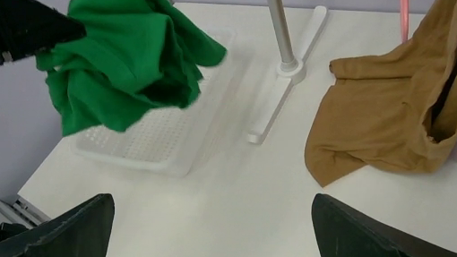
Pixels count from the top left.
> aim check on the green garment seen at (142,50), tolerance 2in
no
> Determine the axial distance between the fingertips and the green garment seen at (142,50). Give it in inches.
9.7
